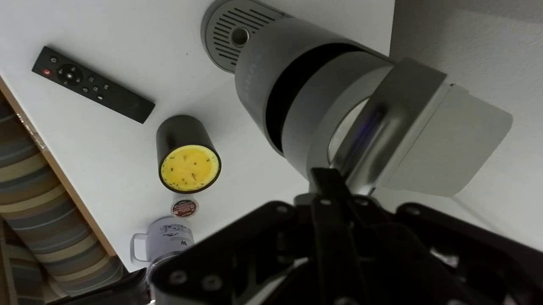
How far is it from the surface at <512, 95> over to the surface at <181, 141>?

25.4 in.

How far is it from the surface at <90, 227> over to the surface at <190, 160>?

13.2 in.

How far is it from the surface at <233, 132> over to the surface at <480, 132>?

14.9 in.

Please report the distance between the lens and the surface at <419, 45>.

31.3 in.

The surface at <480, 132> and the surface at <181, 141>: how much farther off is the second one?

4.9 in.

